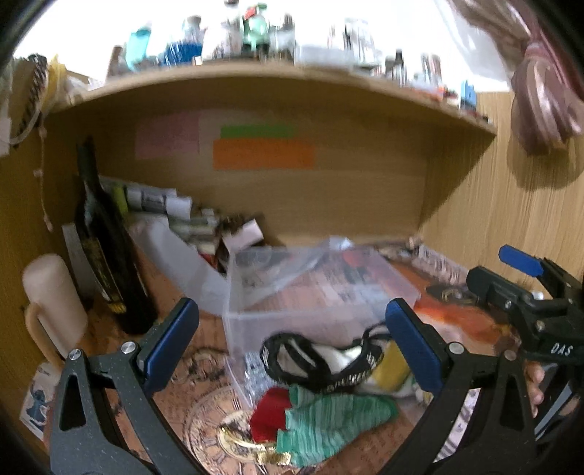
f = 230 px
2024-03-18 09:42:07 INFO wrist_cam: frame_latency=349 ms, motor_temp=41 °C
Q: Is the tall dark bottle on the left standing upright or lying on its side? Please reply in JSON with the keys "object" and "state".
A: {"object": "dark bottle", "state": "upright"}
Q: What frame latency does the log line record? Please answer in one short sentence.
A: The recorded frame latency is 349 ms.
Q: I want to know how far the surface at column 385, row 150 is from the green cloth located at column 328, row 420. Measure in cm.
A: The direct distance between the surface at column 385, row 150 and the green cloth located at column 328, row 420 works out to 51.8 cm.
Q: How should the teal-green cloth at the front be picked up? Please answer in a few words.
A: Pinch a loose fold gently.
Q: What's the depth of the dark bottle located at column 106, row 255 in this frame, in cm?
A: The camera's distance to the dark bottle located at column 106, row 255 comes out to 21.2 cm.
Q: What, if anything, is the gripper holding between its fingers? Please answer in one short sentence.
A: The gripper is not holding anything.
